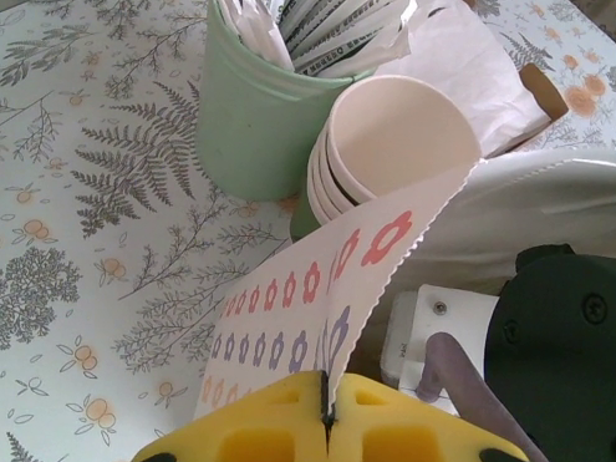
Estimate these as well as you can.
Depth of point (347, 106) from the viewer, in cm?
26.4 cm
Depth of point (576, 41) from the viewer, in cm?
57.9 cm
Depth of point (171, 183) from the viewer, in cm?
38.0 cm
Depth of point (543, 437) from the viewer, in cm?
11.3 cm
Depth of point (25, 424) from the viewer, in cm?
30.1 cm
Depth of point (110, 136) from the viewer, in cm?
38.1 cm
